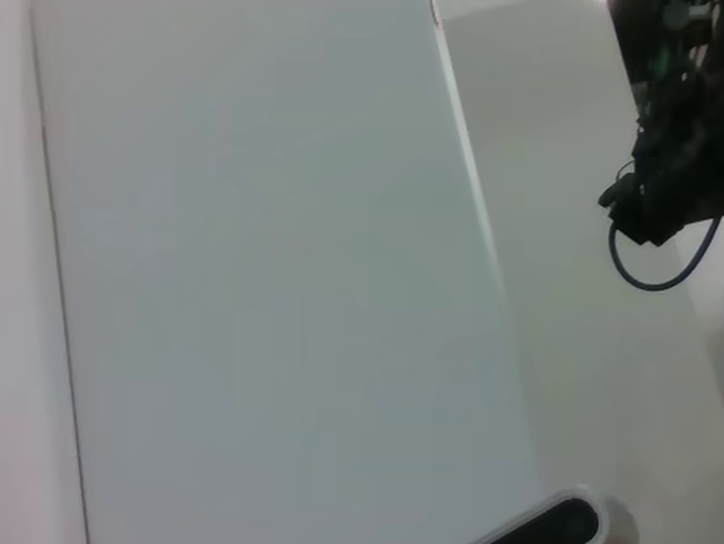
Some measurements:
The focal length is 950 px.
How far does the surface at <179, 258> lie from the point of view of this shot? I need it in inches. 33.2
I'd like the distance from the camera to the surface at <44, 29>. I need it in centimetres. 93.7
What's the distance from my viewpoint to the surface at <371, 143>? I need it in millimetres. 830
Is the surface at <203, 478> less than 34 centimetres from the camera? No.
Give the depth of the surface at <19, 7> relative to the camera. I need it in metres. 0.939
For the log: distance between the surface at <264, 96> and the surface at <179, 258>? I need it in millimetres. 165
